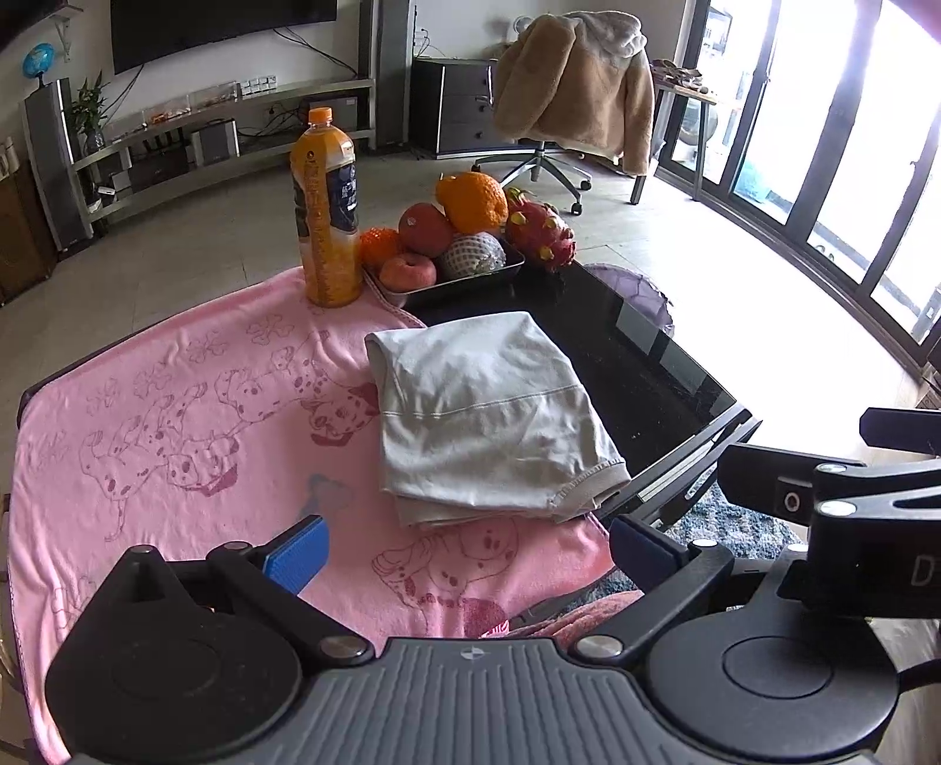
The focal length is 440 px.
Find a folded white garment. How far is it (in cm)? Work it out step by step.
Position in the image: (483, 418)
Endpoints: (380, 434), (595, 410)
Size in pixels = sqrt((595 - 380)^2 + (434 - 410)^2) = 216 px
Physical size ≈ 22.0 cm
Distance from the camera = focal length * physical size / size in pixels = 440 * 22.0 / 216 = 44.8 cm
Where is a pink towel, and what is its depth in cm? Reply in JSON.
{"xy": [177, 412], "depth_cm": 48.1}
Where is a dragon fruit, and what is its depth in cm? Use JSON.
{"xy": [541, 233], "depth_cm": 67.9}
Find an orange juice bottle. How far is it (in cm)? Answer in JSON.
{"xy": [327, 212], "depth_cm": 51.6}
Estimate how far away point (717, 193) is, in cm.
234.2
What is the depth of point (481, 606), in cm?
36.1
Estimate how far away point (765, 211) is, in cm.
216.3
